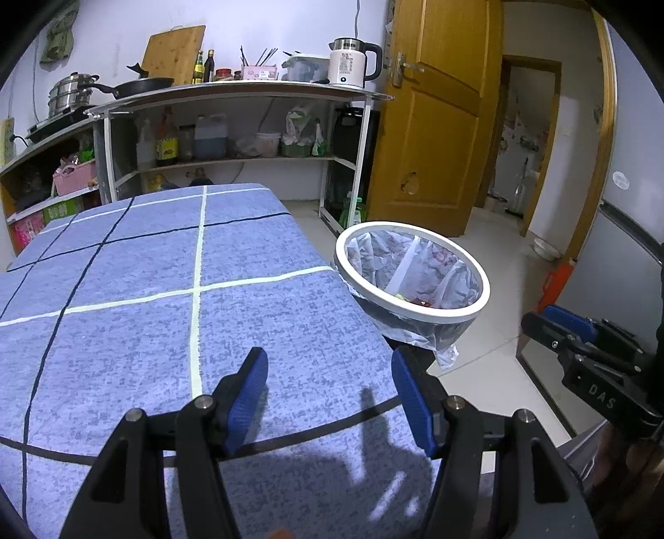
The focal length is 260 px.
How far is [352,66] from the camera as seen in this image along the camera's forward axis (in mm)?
671

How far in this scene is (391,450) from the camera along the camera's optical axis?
0.121 meters

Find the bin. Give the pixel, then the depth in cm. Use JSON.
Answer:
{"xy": [415, 313], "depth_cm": 26.5}

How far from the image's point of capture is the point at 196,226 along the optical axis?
32.3 centimetres

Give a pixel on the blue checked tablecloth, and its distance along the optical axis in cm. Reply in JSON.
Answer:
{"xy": [166, 290], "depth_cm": 20.7}

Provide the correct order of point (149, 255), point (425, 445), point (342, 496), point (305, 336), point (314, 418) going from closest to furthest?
point (425, 445) < point (342, 496) < point (314, 418) < point (305, 336) < point (149, 255)

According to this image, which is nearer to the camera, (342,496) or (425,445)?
(425,445)

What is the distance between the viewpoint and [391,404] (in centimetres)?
14.8

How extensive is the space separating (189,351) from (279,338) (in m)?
0.068

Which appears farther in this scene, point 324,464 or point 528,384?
point 528,384

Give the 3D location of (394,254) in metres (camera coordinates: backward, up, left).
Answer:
(-0.454, 0.055, -0.119)

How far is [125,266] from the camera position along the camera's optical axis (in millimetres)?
228

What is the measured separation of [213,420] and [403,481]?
0.108 m

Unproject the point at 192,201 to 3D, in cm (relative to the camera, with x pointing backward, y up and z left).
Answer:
(-40.3, 15.3, 25.1)

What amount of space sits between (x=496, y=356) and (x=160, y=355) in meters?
0.931

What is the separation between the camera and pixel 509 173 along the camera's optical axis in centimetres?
244.2

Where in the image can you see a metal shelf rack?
(233, 125)

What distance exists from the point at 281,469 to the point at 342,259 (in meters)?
0.259

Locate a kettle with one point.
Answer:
(353,62)

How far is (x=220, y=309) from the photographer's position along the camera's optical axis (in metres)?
0.199

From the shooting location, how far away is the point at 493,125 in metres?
1.093
